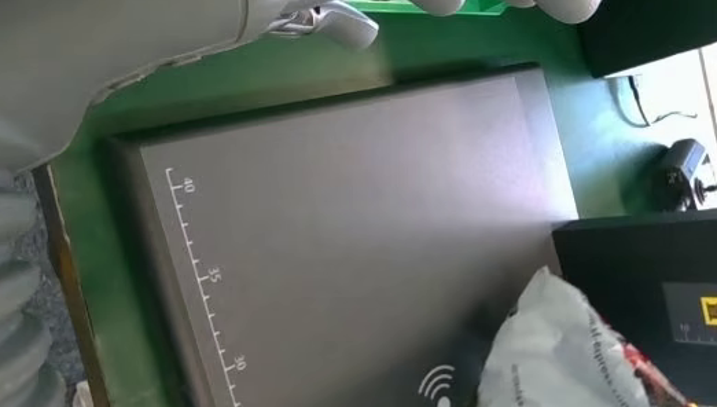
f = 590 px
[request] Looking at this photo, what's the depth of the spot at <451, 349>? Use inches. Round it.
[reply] Its depth is about 15 inches.
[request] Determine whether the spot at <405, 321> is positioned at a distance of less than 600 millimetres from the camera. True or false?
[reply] True.
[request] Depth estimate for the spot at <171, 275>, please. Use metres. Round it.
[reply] Approximately 0.28 metres.
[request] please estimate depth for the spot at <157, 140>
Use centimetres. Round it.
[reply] 28 centimetres or so.
